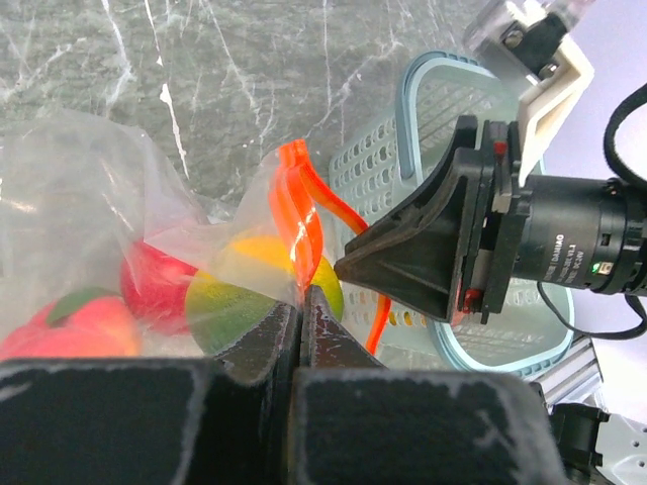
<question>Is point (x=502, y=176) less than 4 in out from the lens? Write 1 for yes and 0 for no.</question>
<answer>0</answer>
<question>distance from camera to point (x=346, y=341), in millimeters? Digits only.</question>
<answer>93</answer>
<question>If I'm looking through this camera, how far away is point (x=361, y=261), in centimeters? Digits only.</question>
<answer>24.9</answer>
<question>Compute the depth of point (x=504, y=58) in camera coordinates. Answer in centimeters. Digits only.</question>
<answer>15.8</answer>
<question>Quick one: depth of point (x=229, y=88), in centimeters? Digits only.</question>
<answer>43.6</answer>
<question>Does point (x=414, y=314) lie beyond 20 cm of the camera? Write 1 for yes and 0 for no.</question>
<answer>1</answer>
